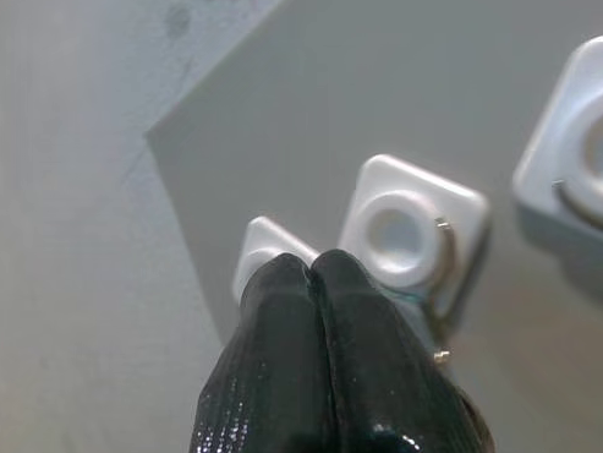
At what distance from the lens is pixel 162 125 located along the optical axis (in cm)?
23.2

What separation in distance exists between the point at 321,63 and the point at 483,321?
9.3 centimetres

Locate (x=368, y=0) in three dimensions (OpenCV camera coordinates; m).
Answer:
(0.019, -0.065, 0.148)

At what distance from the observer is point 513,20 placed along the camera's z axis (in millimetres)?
121

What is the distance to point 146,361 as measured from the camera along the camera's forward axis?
0.28 metres

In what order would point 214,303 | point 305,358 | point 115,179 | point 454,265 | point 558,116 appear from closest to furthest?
point 305,358 < point 558,116 < point 454,265 < point 214,303 < point 115,179

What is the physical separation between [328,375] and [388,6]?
0.11m

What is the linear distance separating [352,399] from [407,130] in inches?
3.89

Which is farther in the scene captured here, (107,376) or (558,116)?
(107,376)

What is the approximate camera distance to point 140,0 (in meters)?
0.23

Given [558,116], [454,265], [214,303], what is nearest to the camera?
[558,116]

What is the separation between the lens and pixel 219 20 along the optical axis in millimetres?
195

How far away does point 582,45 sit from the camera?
0.11 meters

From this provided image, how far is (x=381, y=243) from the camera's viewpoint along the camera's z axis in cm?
15.1

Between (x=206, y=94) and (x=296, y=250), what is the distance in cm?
7.9

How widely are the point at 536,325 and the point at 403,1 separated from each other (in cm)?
9.3

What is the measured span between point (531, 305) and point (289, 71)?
107mm

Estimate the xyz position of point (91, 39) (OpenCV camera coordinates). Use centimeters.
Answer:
(-11.2, -9.9, 26.2)

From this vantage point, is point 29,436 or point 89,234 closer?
point 89,234

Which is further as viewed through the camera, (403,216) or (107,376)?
(107,376)

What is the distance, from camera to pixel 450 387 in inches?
2.53

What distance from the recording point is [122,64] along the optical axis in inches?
9.69

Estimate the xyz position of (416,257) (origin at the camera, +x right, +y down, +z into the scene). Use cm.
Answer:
(3.2, 0.9, 14.3)
